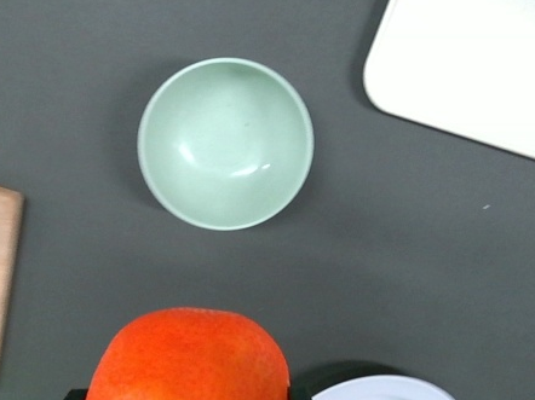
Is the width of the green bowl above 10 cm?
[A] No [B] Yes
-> B
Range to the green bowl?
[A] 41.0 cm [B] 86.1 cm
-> A
